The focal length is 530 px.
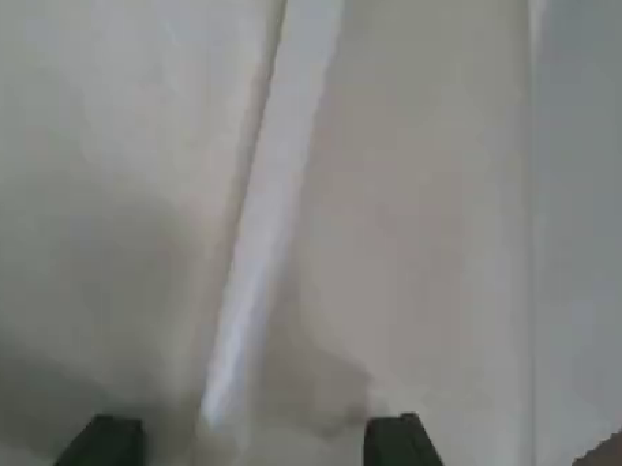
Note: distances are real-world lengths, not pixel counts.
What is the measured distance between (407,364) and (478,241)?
0.048 meters

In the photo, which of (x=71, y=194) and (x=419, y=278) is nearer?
(x=71, y=194)

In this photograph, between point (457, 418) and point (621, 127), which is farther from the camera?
point (621, 127)

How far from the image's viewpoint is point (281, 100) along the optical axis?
0.510 feet

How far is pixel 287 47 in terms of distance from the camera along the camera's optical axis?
0.155 meters

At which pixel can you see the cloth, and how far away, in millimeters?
[397, 136], 168 millimeters

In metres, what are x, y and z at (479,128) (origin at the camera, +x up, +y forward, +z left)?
(0.034, 0.178, -0.055)

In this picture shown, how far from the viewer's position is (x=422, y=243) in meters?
0.172

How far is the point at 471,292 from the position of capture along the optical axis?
178mm

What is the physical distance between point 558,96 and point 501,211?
0.050 metres

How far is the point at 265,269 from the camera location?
0.156 meters

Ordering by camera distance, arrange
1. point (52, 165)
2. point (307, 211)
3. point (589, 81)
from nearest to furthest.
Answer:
1. point (52, 165)
2. point (307, 211)
3. point (589, 81)

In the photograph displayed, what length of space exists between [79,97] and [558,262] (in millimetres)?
175

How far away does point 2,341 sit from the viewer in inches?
5.43

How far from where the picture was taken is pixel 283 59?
0.155 meters

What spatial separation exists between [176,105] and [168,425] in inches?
3.71

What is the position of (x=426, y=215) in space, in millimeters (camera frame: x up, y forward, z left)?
(5, 173, -37)

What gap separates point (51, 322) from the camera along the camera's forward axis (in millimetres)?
142
